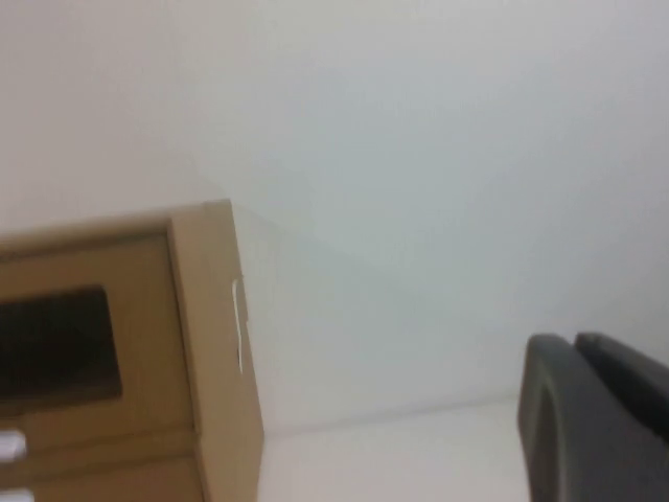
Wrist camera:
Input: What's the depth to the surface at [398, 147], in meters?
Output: 0.605 m.
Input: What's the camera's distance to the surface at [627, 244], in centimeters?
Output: 63.8 cm.
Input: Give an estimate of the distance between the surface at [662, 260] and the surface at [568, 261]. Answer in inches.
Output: 3.8 in.
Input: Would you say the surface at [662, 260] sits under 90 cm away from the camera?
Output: Yes.
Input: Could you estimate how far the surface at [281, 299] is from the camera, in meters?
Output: 0.632 m.
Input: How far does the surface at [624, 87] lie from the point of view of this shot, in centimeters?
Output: 60.9 cm.
